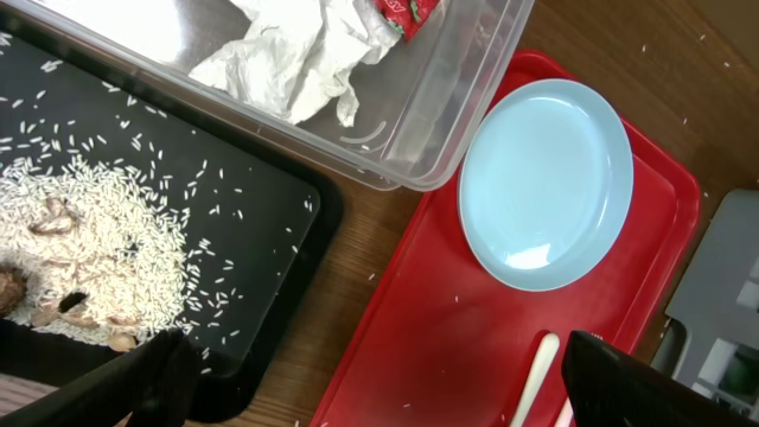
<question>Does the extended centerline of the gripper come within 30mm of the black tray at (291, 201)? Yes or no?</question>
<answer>No.</answer>
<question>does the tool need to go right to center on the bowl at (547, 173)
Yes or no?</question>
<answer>Yes.</answer>
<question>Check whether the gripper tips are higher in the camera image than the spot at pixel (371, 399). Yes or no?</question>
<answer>Yes.</answer>
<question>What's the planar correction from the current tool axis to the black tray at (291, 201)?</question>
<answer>Left by 67mm, then down by 46mm.</answer>
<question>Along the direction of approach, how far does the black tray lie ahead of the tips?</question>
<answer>193mm.</answer>
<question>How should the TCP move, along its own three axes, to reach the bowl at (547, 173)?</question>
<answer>Right by 154mm, then down by 49mm, then forward by 264mm.</answer>
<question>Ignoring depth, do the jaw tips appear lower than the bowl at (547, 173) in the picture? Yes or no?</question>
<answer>Yes.</answer>
